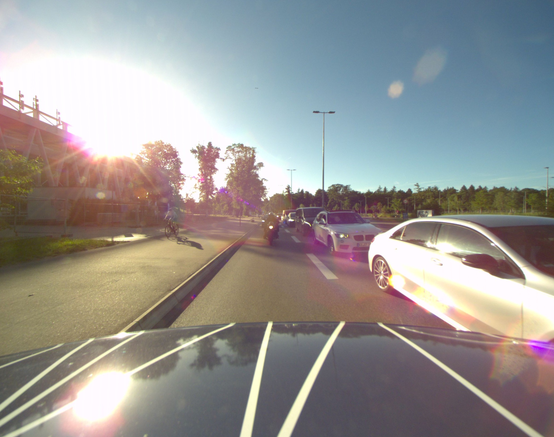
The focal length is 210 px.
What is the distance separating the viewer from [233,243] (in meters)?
10.4

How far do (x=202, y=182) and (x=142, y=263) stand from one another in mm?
52741

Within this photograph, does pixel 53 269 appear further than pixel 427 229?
Yes

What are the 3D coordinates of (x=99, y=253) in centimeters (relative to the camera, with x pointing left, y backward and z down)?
(654, -770, 129)

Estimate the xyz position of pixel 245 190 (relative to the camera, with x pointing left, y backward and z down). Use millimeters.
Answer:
(8720, -58816, -7811)

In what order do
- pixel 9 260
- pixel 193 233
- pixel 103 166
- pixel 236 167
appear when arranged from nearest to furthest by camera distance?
pixel 9 260 → pixel 193 233 → pixel 236 167 → pixel 103 166

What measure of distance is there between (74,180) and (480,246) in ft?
332

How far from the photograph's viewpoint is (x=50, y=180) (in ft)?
169

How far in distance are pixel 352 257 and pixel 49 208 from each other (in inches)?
1173

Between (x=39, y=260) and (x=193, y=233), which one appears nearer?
(x=39, y=260)

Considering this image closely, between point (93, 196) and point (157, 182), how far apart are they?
24.1m

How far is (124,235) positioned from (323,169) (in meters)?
18.7

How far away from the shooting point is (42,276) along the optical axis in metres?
4.90

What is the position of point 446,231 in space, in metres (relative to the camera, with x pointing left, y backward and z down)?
(-2.20, -2.84, 0.17)

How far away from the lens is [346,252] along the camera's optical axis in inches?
265

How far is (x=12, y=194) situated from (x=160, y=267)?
1029 cm

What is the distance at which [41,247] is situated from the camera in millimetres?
7882

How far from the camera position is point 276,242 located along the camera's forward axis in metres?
11.6

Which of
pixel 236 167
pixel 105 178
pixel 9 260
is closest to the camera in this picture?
pixel 9 260

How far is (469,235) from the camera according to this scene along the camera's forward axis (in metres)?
2.61

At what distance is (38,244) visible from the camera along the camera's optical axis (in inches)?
326

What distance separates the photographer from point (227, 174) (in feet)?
225
